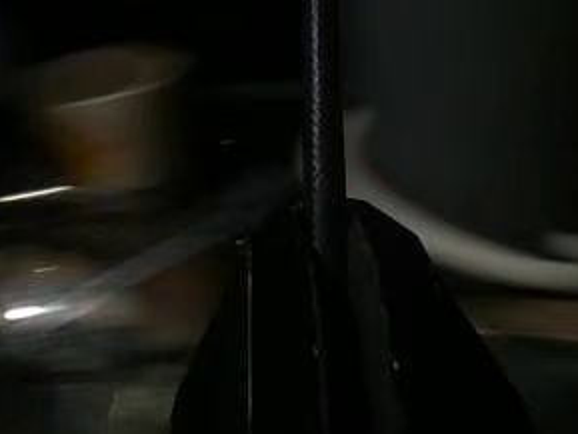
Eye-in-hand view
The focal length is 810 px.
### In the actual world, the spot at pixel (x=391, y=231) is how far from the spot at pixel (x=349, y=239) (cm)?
0.6

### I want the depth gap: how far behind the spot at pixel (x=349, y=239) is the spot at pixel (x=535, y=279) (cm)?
28.6

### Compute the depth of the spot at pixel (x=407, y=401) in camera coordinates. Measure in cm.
7.1

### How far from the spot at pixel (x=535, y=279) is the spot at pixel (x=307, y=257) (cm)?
31.0

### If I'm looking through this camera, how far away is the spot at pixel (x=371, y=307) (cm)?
8.1

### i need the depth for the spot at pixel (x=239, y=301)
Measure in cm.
8.2

